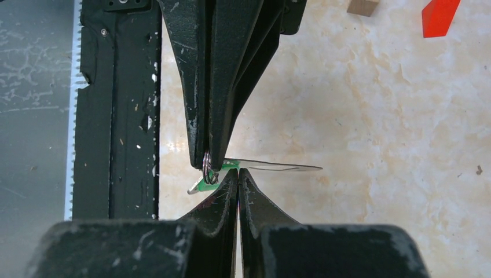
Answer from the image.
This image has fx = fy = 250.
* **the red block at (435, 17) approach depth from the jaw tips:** 8.3 in
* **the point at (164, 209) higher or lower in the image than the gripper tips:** lower
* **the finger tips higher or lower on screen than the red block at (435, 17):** lower
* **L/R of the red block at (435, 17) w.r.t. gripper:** right
